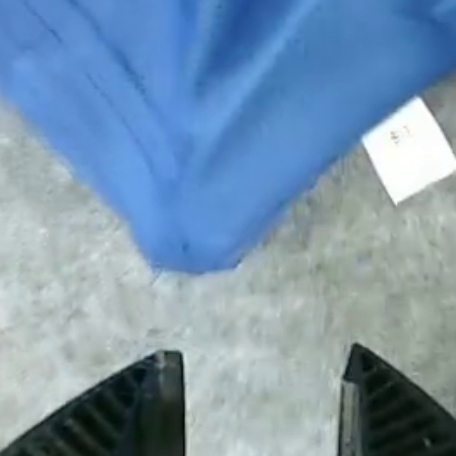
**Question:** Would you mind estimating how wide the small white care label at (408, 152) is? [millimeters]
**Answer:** 17 millimeters

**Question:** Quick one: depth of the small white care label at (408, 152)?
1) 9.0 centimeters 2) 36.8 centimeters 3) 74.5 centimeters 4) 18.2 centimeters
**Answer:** 4

